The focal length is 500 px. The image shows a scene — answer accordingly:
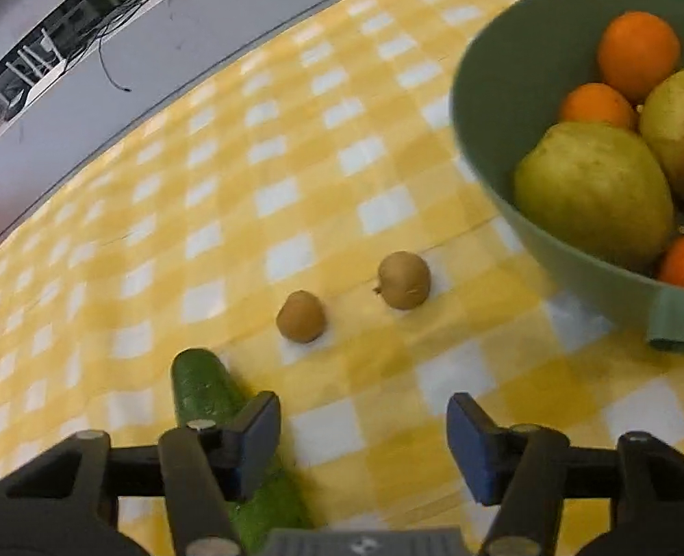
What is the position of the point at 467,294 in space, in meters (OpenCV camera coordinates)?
(0.057, 0.008, 0.228)

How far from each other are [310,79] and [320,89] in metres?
0.024

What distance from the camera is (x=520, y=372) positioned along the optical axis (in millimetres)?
197

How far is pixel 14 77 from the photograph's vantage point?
154.2 centimetres

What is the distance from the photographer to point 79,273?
14.70 inches

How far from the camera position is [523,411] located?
0.615ft

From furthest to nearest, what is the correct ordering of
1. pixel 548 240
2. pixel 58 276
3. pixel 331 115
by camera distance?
pixel 58 276
pixel 331 115
pixel 548 240

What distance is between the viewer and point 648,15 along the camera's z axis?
0.188 metres

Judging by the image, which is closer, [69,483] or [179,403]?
[69,483]

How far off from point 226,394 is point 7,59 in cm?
193.7

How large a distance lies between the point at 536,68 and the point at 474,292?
0.366 ft

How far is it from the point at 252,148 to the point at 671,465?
1.160 feet

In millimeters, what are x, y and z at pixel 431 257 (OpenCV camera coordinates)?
(44, -10, 249)

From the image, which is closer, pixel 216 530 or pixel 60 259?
pixel 216 530

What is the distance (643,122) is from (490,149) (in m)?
0.075

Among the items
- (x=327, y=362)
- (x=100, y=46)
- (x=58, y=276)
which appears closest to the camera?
(x=327, y=362)

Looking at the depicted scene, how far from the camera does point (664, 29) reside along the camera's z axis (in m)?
0.185

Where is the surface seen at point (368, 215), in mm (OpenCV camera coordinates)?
(15, -35, 284)

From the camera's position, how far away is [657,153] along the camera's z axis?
17.9 cm

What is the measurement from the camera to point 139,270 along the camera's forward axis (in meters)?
0.358

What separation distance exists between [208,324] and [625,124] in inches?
9.63

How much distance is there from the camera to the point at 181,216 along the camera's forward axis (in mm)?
371

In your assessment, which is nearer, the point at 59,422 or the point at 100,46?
the point at 59,422
